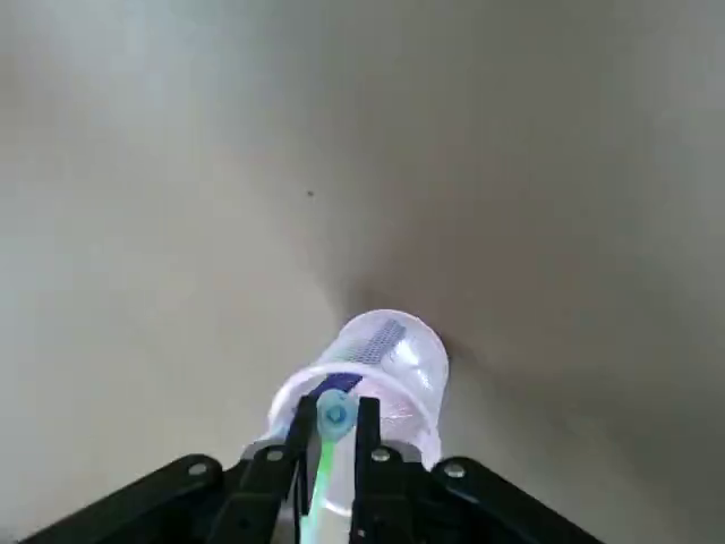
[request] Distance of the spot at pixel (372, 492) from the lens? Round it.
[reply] Approx. 9 centimeters
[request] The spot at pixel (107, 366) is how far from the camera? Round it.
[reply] Approx. 39 centimeters
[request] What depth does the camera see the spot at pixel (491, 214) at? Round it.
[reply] Approx. 28 centimeters
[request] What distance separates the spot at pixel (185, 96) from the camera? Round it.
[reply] Approx. 31 centimeters
